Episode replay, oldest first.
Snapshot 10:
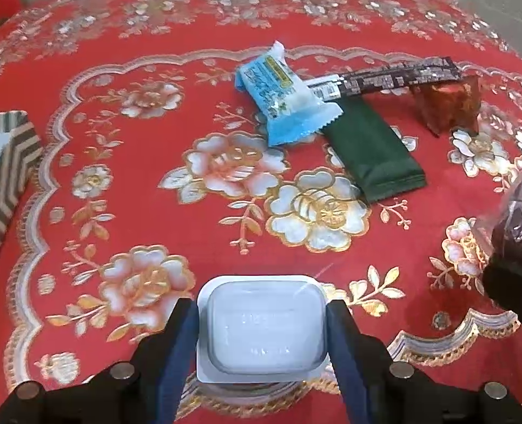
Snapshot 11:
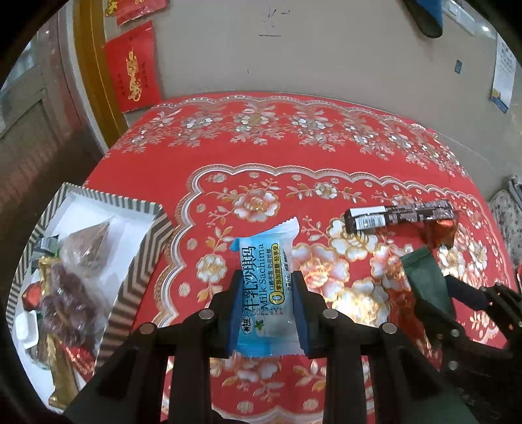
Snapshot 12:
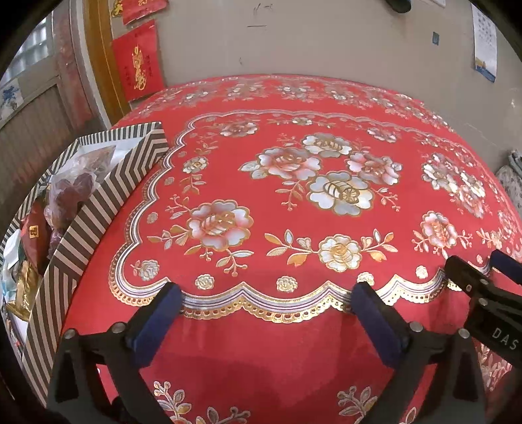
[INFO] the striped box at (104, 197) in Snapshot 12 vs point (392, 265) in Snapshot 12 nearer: point (392, 265) in Snapshot 12
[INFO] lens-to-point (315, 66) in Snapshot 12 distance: 457 millimeters
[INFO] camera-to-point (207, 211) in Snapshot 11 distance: 205 millimeters
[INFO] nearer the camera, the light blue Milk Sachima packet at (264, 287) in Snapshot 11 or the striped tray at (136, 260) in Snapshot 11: the light blue Milk Sachima packet
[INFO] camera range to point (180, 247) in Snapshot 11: 180 millimeters
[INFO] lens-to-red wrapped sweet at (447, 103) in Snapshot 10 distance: 220 millimeters
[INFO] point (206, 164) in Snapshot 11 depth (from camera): 250 millimeters
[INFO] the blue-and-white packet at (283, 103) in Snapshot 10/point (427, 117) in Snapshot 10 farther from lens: point (427, 117) in Snapshot 10
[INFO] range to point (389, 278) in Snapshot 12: 111 millimeters
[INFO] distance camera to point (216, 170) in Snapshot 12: 186 millimeters
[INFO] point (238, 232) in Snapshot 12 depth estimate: 140 millimeters
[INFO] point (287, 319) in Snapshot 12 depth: 101 millimeters
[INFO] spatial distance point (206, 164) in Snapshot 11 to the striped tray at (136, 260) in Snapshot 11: 162 millimeters
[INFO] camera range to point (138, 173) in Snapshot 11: 242 millimeters
